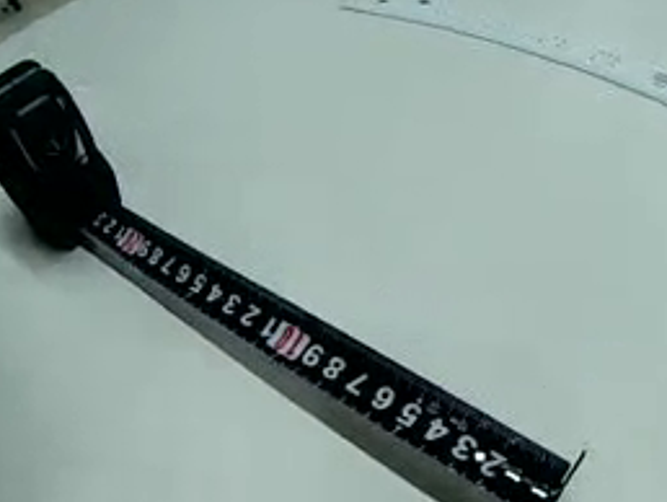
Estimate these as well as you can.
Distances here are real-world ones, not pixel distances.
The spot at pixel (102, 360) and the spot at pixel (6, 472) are 61 mm apart.
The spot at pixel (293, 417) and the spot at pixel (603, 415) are 108 mm apart.
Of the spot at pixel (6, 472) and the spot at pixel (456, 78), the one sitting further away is the spot at pixel (456, 78).
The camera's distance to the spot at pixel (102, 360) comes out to 205 mm.
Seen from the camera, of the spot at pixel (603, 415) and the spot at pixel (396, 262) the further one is the spot at pixel (396, 262).
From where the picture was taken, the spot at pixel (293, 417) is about 179 mm away.
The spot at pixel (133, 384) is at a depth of 196 mm.
